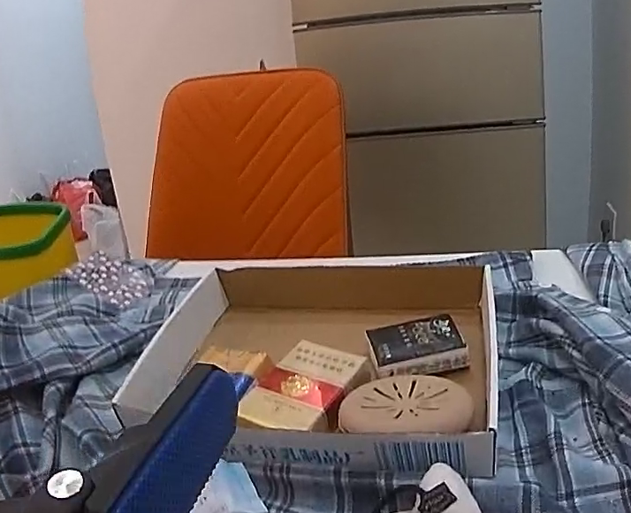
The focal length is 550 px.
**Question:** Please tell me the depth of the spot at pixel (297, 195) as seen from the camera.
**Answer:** 744 mm

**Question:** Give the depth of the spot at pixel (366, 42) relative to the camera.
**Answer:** 1041 mm

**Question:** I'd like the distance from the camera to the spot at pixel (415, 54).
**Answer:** 1029 mm

